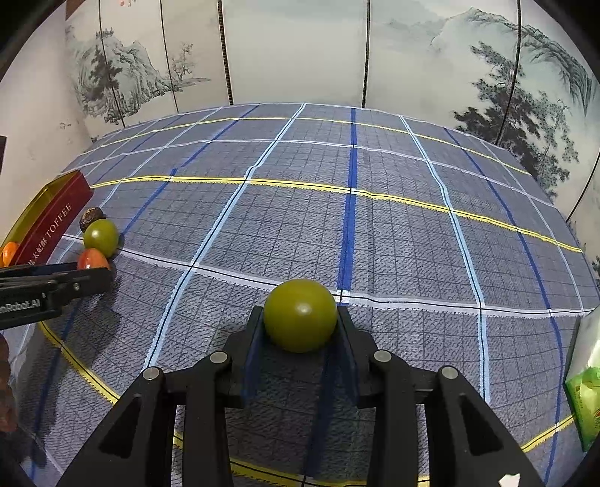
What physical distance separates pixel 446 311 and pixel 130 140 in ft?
2.18

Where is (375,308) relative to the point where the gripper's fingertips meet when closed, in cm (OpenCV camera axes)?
(4.6, -0.4, 0.1)

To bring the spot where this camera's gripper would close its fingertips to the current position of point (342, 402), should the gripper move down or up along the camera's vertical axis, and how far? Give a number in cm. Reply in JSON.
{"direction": "down", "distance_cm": 3.8}

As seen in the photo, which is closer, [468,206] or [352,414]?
[352,414]

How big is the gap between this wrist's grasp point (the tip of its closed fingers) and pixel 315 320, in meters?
0.04

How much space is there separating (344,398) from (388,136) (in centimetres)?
35.0

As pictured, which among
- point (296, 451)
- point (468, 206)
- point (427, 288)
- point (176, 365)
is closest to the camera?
point (296, 451)

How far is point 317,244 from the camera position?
16.5 cm

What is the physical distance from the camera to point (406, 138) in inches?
12.03

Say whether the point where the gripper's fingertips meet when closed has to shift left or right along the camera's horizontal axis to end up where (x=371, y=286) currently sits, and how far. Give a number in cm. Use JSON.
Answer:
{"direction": "right", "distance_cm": 4.6}

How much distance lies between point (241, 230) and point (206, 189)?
0.08m

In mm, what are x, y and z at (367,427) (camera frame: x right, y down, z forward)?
(35, 86, 86)

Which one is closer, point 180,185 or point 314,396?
point 314,396

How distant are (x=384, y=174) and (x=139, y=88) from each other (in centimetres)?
146.7

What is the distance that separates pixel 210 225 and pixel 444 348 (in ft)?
0.64

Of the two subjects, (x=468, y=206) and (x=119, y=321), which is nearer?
(x=119, y=321)

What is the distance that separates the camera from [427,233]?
17.0 centimetres

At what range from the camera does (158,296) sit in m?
0.14

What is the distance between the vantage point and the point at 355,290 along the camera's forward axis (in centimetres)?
13.9

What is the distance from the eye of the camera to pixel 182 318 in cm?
12.9

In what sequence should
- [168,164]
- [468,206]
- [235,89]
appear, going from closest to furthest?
[468,206] → [168,164] → [235,89]

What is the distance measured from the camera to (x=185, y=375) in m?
0.07

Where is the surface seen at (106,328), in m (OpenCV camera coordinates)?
(-0.142, 0.055, 0.120)

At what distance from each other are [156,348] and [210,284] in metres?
0.06

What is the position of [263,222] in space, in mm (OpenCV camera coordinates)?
(-27, -25, 182)

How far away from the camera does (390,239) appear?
166 millimetres

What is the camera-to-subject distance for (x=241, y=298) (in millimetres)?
139
